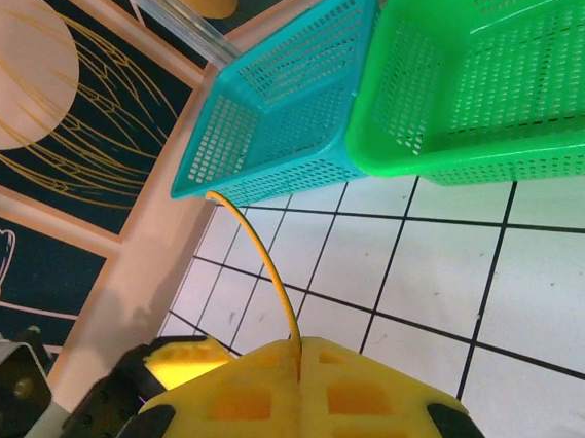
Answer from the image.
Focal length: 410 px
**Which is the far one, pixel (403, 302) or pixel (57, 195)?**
Pixel (57, 195), I'd say.

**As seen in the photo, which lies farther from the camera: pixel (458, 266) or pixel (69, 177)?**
Farther: pixel (69, 177)

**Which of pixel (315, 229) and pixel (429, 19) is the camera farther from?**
Pixel (315, 229) is the more distant one.

